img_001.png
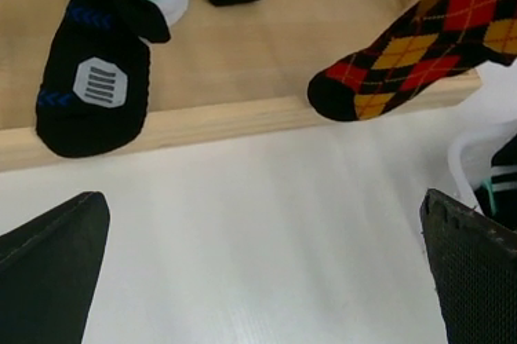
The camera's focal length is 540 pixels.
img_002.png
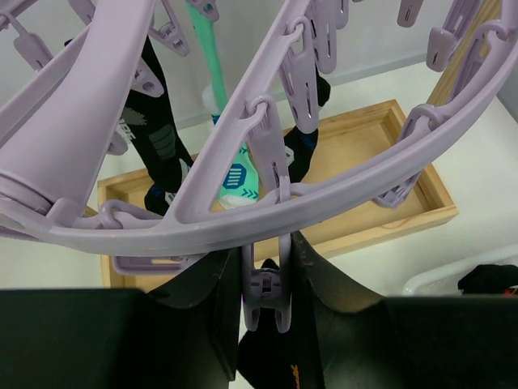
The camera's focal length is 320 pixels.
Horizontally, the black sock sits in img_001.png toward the left.
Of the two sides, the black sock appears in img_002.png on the left.
